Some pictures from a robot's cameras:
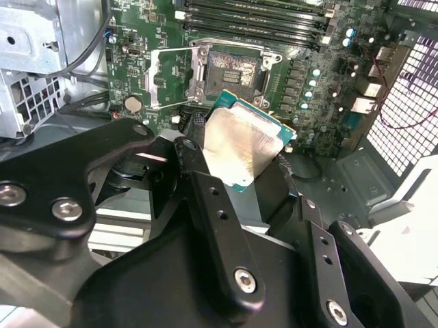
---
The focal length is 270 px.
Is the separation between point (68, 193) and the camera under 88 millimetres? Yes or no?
Yes.
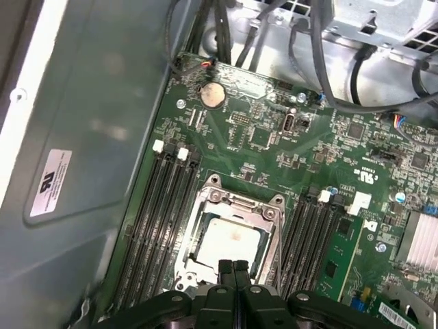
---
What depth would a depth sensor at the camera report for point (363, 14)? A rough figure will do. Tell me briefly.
Somewhere near 145 millimetres.
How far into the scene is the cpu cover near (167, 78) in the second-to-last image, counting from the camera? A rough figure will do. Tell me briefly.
Somewhere near 315 millimetres.
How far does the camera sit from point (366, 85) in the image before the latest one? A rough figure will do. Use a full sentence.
Point (366, 85) in the image before the latest one sits about 290 millimetres away.
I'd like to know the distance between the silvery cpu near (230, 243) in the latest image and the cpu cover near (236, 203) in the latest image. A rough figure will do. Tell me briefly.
32 millimetres
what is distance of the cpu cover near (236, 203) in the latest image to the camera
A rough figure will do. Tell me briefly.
It's 220 millimetres away.
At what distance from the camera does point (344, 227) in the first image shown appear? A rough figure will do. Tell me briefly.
111 millimetres, roughly.
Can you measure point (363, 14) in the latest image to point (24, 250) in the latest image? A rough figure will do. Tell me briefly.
Around 203 millimetres, point to point.
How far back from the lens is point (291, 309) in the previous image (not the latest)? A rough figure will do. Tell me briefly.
That's 68 millimetres.
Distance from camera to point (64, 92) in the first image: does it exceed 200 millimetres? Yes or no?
Yes.
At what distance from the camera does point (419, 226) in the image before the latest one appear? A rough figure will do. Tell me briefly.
I'd say 244 millimetres.
